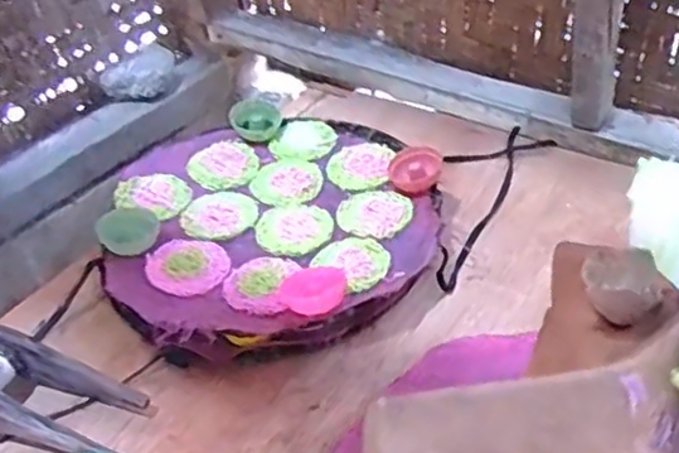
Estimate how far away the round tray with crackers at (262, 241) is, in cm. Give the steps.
Opposite edges: (99, 263), (441, 217)
Actual span ~ 37.6 cm
Span in pixels = sqrt((441 - 99)**2 + (263 - 217)**2) = 345 px
Focal length ~ 730 px
Depth = focal length * actual span / span in pixels = 730 * 37.6 / 345 = 79.6 cm
